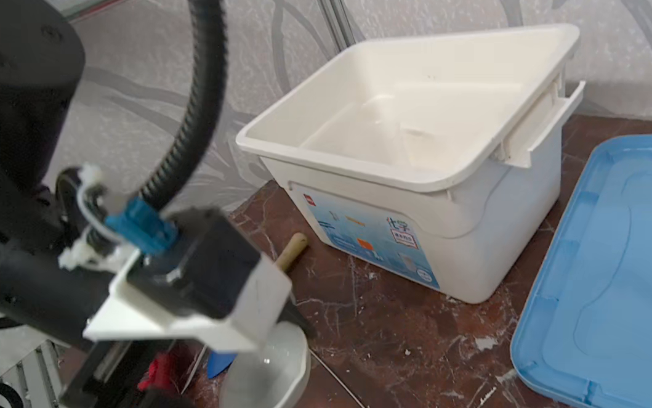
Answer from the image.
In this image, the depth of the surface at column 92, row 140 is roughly 73.2 centimeters.
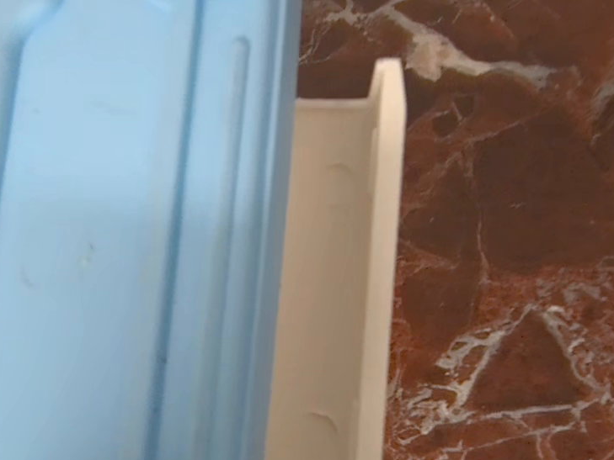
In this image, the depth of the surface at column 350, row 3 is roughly 31.9 centimeters.
